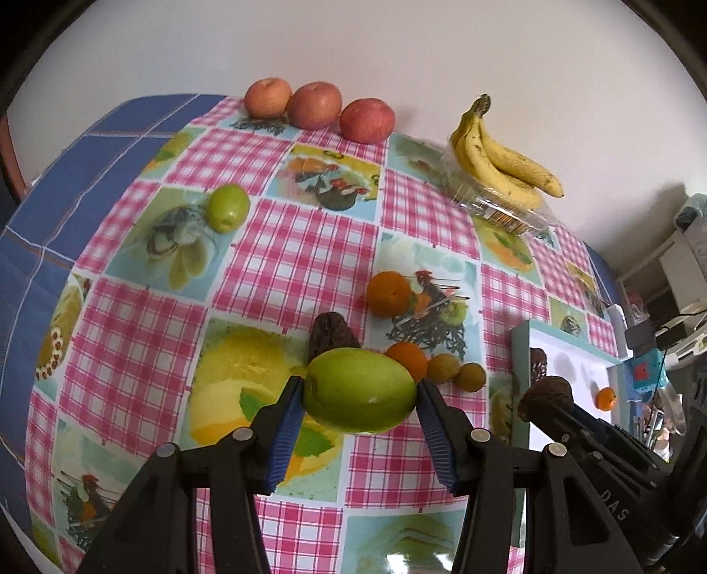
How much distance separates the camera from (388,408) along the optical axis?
0.102 metres

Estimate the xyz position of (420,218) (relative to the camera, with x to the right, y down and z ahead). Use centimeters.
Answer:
(7.0, -10.5, 29.0)

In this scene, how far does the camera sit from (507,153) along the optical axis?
0.290 m

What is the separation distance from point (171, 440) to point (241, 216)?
18.4 cm

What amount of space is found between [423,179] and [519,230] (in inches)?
6.43

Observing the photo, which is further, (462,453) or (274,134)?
(274,134)

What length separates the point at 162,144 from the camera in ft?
0.798

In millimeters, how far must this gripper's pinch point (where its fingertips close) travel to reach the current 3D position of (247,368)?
92

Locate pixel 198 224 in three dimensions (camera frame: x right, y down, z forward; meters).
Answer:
(-0.149, -0.081, 0.213)

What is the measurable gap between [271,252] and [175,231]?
0.100 m

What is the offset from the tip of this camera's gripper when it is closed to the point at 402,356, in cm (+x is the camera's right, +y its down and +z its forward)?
(3.1, -0.3, 5.0)

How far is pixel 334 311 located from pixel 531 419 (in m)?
0.172

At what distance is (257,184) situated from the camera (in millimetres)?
248

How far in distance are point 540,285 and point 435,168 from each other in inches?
9.26

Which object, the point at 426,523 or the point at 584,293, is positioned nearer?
the point at 426,523

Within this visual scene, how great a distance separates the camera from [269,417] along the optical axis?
83mm

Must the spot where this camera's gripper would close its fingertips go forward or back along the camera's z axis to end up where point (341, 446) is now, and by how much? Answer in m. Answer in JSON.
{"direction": "forward", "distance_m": 0.044}

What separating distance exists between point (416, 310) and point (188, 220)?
23.3cm

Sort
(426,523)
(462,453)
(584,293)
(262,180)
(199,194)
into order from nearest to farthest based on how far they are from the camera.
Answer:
1. (462,453)
2. (426,523)
3. (199,194)
4. (262,180)
5. (584,293)

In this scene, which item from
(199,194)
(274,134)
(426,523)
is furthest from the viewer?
(274,134)

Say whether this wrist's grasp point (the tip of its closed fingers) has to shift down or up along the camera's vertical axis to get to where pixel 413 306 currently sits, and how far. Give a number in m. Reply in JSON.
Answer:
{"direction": "up", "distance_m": 0.039}

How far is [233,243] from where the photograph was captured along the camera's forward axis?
0.216 metres

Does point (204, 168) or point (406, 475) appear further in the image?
point (204, 168)

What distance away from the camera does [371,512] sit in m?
0.157

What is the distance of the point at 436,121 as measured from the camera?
36.8cm

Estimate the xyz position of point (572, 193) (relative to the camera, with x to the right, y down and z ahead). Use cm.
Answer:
(45.5, -24.9, 40.2)

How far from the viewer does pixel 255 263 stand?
8.47 inches
